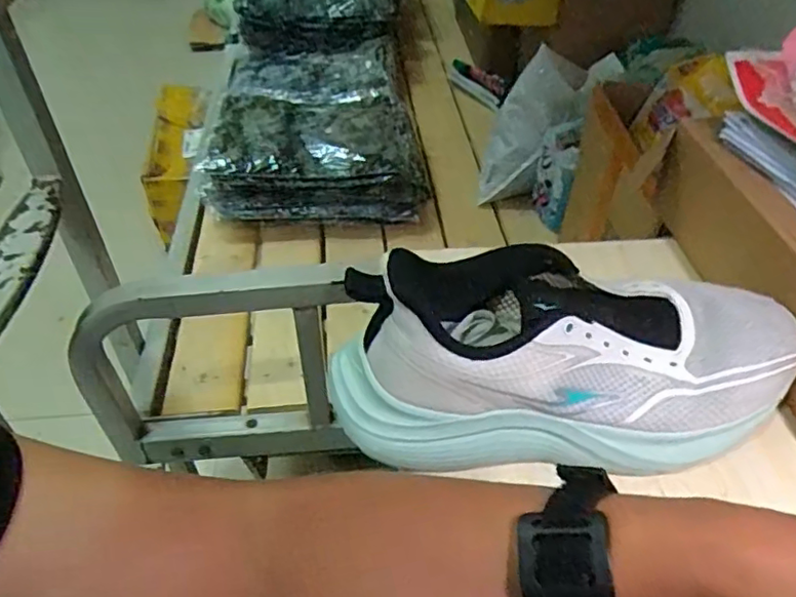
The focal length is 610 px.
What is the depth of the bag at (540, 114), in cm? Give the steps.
Endpoints: (607, 55), (492, 202)
Actual size ≈ 32.6 cm
Size in pixels = sqrt((607 - 492)^2 + (202 - 55)^2) = 187 px
Depth = focal length * actual size / size in pixels = 610 * 32.6 / 187 = 106.3 cm
